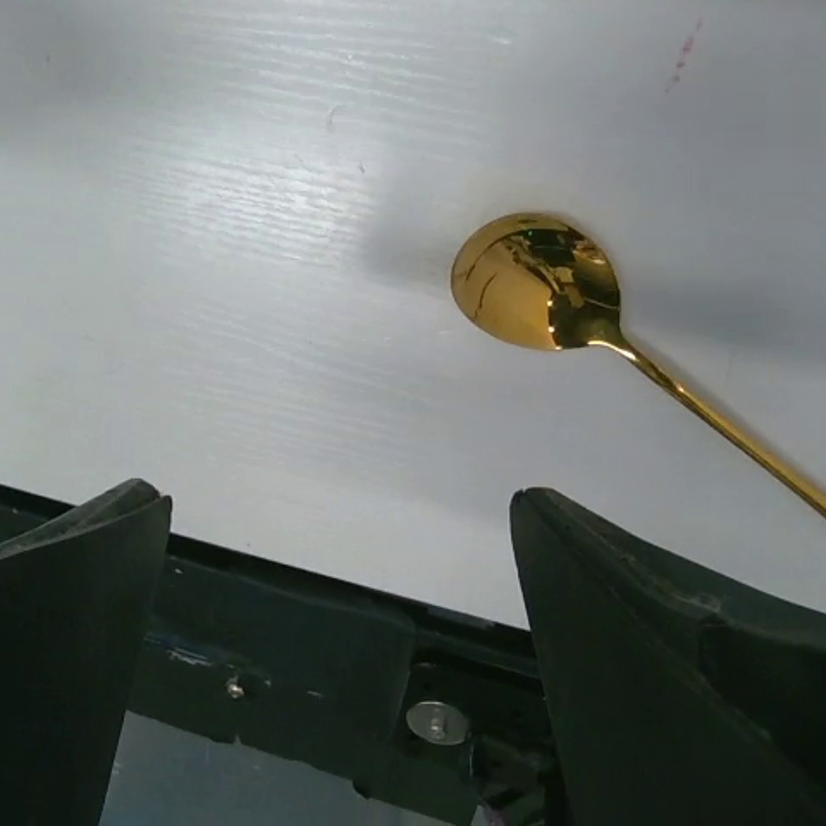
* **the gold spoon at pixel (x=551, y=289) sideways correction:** Right 6 centimetres.
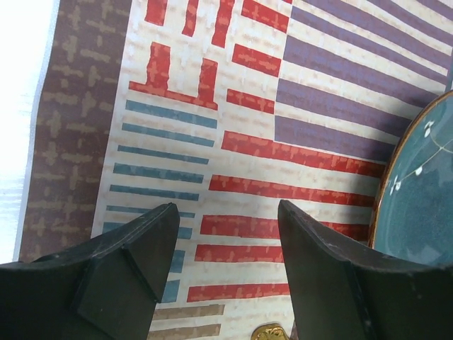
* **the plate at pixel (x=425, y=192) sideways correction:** Right 17 centimetres.
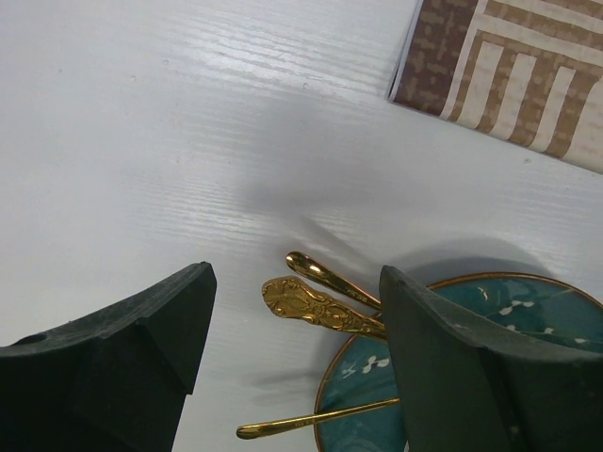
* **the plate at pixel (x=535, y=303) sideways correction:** Right 15 centimetres.
